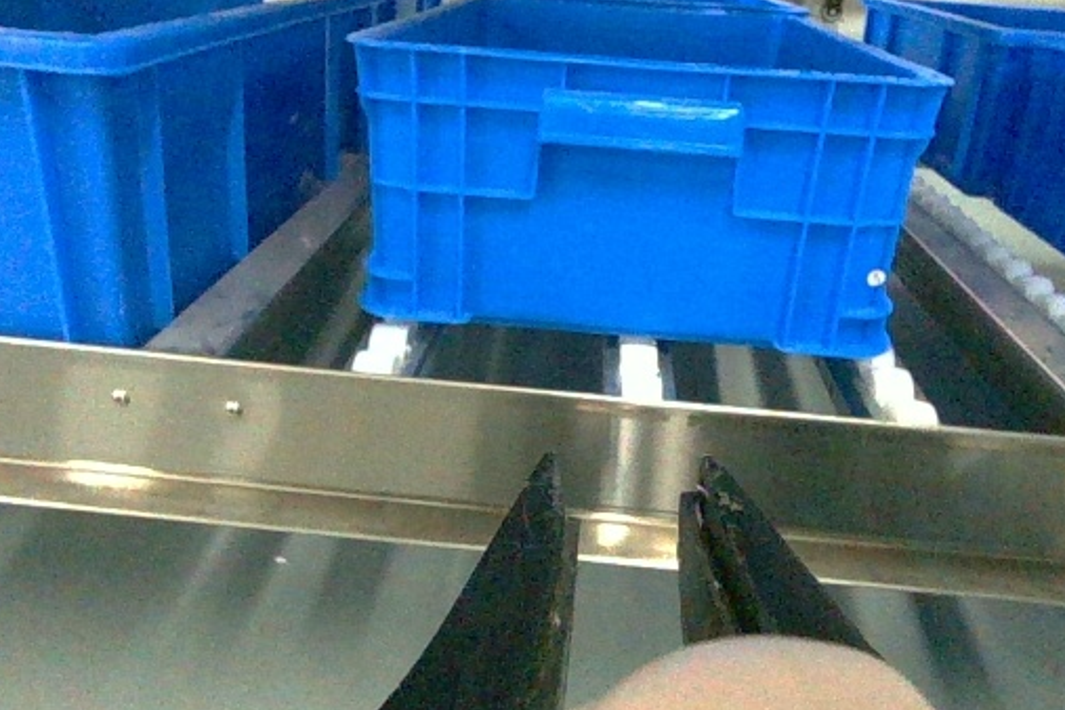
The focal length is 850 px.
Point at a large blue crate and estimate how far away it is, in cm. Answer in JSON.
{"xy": [595, 164], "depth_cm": 44.2}
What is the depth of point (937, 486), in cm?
39.7
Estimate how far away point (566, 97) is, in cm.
41.9
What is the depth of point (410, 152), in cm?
44.5
